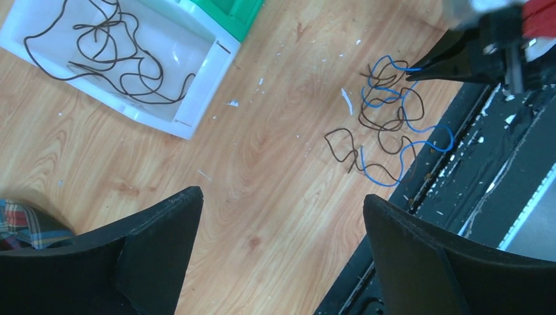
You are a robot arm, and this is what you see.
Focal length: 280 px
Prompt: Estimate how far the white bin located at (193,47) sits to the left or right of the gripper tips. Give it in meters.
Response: The lateral shift required before the jaws line up with the white bin located at (193,47) is 0.108 m to the left.

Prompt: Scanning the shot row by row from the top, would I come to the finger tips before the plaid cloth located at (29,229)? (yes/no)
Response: Yes.

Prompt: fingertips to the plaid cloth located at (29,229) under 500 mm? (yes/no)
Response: Yes.

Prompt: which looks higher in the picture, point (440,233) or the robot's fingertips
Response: The robot's fingertips are higher in the picture.

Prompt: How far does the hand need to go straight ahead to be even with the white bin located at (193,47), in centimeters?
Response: Along where the gripper points, the separation between its tips and the white bin located at (193,47) is 22.9 cm.

